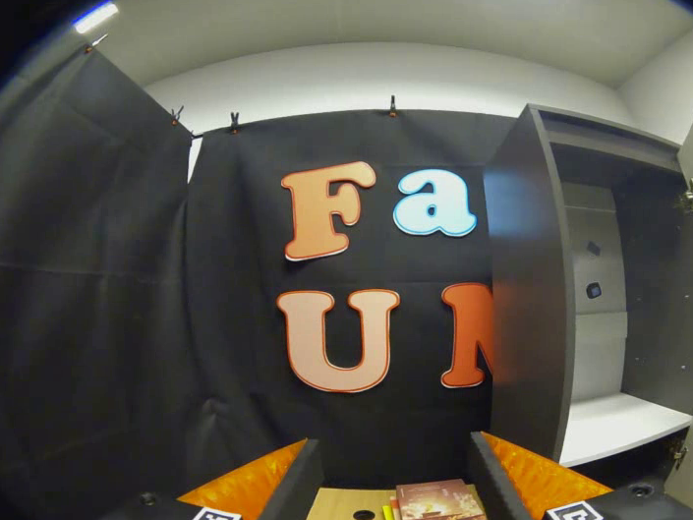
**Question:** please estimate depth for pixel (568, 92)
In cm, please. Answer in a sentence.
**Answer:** From the look of it, pixel (568, 92) is 105.3 cm from the camera.

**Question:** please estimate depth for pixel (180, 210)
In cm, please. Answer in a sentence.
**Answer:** From the look of it, pixel (180, 210) is 89.1 cm from the camera.

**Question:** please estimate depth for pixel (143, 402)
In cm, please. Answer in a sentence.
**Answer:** From the look of it, pixel (143, 402) is 56.1 cm from the camera.

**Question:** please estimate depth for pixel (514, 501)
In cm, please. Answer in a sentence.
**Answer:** From the look of it, pixel (514, 501) is 6.5 cm from the camera.

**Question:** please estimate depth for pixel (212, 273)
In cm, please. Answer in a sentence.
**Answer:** From the look of it, pixel (212, 273) is 87.8 cm from the camera.

